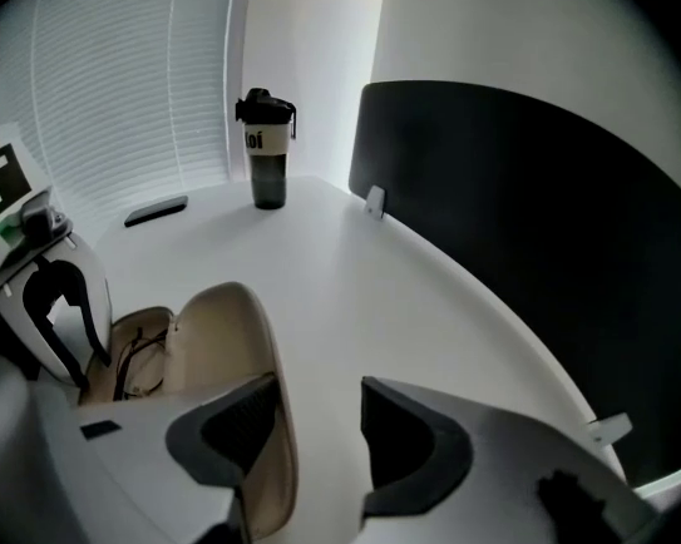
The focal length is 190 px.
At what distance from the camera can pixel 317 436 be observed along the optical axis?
10.8cm

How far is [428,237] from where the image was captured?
1.016ft

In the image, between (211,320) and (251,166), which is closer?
(211,320)

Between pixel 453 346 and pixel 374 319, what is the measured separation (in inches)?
3.66

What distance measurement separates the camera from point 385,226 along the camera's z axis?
1.209ft

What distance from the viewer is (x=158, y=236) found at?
0.804 ft

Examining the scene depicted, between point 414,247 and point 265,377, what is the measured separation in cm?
30.7

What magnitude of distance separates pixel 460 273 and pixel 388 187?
0.202m

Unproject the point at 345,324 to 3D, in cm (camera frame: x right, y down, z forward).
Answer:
(0.6, 5.2, 18.7)

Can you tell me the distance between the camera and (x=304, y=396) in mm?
128

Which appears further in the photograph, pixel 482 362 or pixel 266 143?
pixel 266 143

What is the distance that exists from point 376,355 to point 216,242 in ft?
0.883

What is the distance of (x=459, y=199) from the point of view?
24.6 centimetres

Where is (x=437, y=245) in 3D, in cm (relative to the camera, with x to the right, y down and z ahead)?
(15.9, -4.5, 29.9)

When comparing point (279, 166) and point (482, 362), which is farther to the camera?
point (279, 166)

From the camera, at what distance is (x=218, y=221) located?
0.301 metres

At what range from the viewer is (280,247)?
26.5cm

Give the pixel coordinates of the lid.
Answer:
(235, 337)
